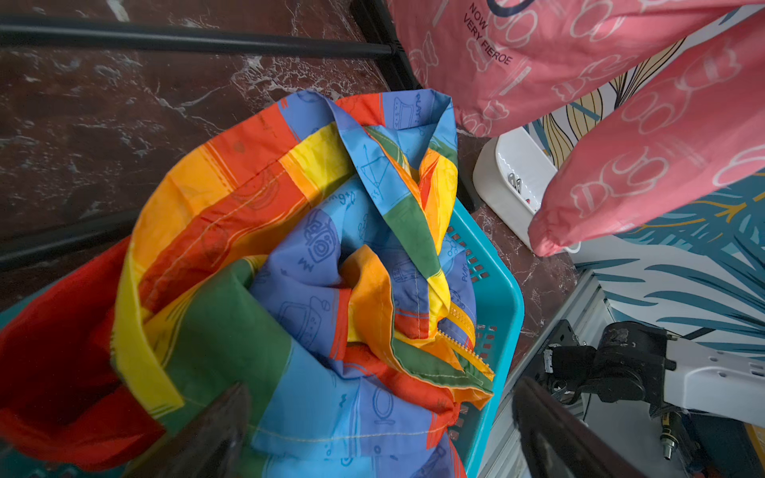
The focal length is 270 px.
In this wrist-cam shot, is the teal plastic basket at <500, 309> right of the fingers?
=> yes
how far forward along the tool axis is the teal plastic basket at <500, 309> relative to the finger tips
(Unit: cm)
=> 17 cm
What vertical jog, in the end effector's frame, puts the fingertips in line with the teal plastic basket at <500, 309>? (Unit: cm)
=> down: 11 cm
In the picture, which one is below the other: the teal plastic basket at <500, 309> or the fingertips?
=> the fingertips
